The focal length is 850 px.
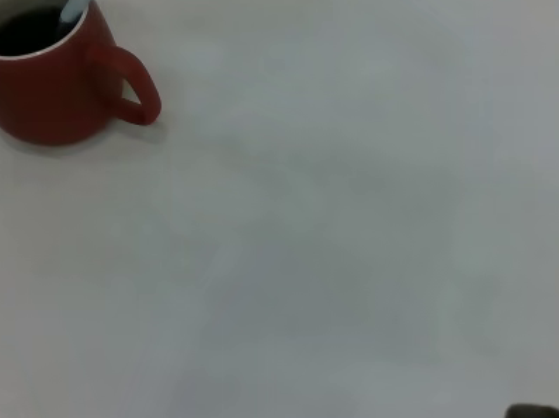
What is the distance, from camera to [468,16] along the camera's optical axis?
0.632 metres

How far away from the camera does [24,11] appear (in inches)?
21.65

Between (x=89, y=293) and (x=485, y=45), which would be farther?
(x=485, y=45)

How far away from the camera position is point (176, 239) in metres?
0.534

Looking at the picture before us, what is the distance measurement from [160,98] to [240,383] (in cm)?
21.6

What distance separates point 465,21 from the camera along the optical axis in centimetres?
62.9

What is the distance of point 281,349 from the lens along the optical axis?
0.495 m

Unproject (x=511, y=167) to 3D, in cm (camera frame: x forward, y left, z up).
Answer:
(56.2, -15.2, 2.7)

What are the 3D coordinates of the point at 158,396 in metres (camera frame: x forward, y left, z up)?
(0.481, 0.069, -0.106)

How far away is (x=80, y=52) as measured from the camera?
0.515 meters

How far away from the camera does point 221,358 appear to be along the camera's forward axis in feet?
1.617

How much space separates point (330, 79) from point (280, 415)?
0.805 ft

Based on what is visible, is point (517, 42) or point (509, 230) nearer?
point (509, 230)

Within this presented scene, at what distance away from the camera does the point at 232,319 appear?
1.658 feet

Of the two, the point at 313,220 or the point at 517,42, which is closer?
the point at 313,220

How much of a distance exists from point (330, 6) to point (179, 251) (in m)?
0.230

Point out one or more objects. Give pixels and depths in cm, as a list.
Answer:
- cup (48, 98): 52.9 cm
